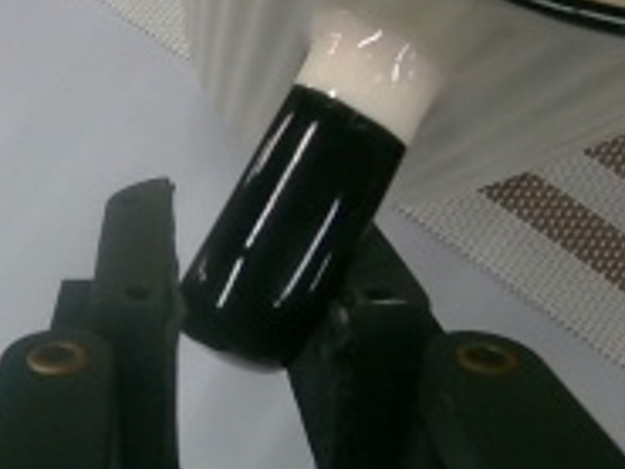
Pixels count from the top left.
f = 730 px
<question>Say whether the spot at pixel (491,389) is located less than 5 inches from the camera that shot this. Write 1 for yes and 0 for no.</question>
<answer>1</answer>
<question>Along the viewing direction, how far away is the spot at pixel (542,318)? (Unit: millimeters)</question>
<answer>About 184 millimeters</answer>
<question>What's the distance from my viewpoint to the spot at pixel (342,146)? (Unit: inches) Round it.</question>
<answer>About 3 inches</answer>
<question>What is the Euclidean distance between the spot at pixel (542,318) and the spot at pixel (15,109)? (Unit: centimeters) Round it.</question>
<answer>About 14 centimeters</answer>
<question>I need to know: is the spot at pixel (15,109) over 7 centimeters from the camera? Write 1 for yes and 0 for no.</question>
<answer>1</answer>
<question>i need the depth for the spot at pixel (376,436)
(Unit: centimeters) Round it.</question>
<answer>About 8 centimeters</answer>
